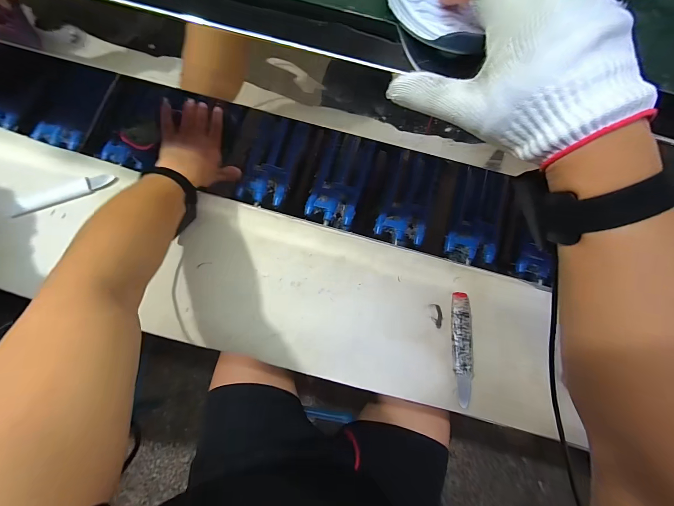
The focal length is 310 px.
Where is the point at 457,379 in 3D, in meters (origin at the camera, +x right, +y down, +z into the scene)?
(0.182, 0.190, 0.471)

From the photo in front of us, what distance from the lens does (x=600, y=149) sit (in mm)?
195

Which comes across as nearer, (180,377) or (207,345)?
(207,345)

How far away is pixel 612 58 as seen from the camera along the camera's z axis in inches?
7.39

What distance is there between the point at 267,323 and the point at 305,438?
0.345m

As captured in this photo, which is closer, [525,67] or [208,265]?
[525,67]

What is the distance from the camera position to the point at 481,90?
0.210 m

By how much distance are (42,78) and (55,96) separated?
0.120 feet

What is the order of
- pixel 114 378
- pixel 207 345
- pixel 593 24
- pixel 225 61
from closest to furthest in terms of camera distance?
1. pixel 593 24
2. pixel 114 378
3. pixel 225 61
4. pixel 207 345

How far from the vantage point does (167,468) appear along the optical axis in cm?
106.9

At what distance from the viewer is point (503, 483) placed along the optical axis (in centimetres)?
108.6

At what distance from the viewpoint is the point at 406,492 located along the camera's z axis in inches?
23.30

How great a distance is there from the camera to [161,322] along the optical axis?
47.7 cm

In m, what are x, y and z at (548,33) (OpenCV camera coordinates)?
(0.125, -0.130, 0.185)

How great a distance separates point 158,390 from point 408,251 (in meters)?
1.076

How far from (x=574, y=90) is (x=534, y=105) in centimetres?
2.1

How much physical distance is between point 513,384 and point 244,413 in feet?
1.714

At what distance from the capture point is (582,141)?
0.635 ft

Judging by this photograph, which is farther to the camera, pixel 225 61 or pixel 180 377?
pixel 180 377

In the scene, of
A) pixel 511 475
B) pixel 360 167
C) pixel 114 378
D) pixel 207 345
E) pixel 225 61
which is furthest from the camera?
pixel 511 475

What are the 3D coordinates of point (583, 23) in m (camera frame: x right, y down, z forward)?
(0.143, -0.133, 0.181)

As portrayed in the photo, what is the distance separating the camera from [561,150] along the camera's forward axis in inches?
8.00

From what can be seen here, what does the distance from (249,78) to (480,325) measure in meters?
0.521
